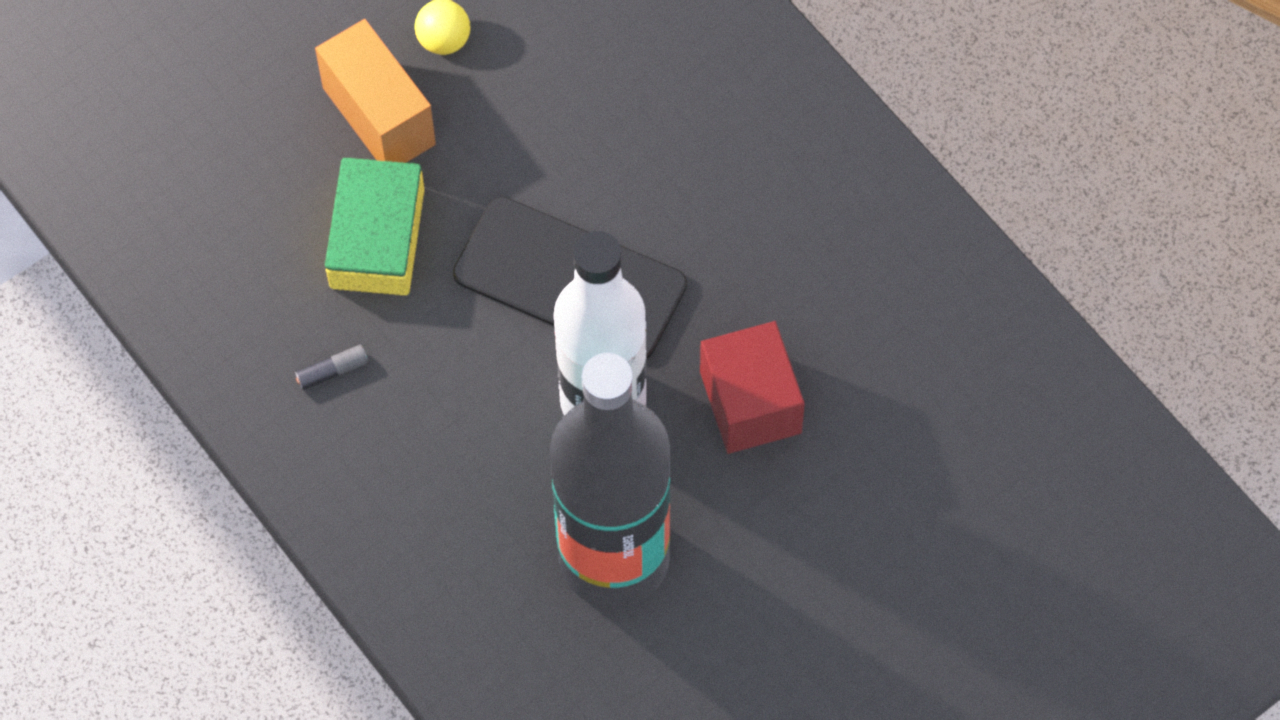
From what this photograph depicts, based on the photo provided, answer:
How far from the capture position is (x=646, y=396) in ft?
7.452

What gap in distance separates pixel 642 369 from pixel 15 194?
1.610 feet

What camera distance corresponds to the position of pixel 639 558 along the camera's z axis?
2.133 m

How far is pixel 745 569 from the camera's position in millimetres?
2217

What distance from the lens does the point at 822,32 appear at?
3239 millimetres

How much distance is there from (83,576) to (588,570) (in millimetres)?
982

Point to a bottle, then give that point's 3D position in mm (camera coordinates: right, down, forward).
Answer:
(598, 318), at (-27, -27, 2108)

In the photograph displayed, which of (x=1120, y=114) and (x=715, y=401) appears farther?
(x=1120, y=114)

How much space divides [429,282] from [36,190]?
0.970ft

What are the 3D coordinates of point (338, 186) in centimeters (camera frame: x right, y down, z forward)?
(-21.4, -12.3, 230.1)

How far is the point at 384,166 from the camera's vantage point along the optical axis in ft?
7.569

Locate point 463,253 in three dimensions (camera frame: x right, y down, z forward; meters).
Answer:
(-0.126, -0.076, 2.309)

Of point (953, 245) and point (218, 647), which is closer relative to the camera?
point (953, 245)

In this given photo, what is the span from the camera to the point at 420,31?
2362 mm

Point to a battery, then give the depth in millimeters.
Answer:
[331, 367], 2267 millimeters

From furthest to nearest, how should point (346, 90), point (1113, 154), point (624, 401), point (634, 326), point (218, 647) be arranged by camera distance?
point (1113, 154), point (218, 647), point (346, 90), point (634, 326), point (624, 401)

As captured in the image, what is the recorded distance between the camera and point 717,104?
2.368m

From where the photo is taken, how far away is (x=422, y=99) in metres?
2.304

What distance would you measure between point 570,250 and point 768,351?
6.95 inches
